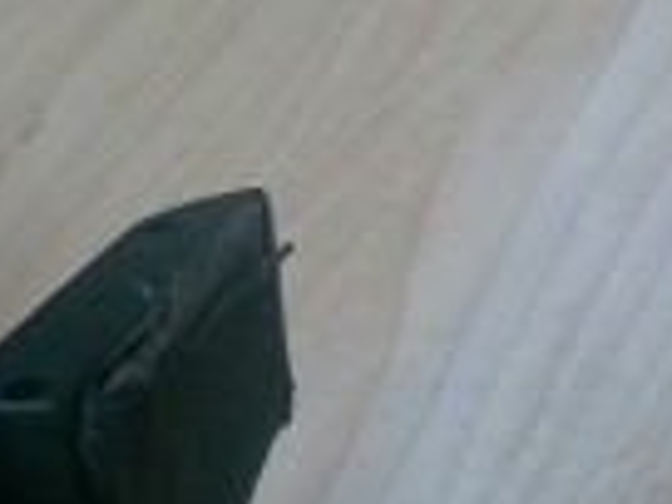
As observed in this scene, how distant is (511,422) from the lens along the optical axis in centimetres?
18.5

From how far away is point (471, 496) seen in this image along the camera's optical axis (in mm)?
182

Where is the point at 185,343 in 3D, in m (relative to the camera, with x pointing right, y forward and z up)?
(-0.011, 0.089, -0.007)

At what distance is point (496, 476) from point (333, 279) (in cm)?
5.5

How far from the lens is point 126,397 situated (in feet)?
0.26

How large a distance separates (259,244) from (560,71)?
126 millimetres

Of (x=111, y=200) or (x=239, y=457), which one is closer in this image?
(x=239, y=457)

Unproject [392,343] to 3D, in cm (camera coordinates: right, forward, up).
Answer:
(1.1, 20.3, -1.7)

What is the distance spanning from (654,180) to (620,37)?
0.117 ft

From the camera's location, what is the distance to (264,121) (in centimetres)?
24.4

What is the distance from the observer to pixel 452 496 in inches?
7.24

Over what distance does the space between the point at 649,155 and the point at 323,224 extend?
67mm

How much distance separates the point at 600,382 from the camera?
180mm

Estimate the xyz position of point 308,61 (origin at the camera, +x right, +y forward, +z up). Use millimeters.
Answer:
(-5, 247, 42)

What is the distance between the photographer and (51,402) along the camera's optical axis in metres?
0.08

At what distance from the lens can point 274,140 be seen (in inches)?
9.46

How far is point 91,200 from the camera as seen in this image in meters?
0.26

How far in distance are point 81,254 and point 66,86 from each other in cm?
5.0

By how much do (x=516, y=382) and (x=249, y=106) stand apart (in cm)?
9.6
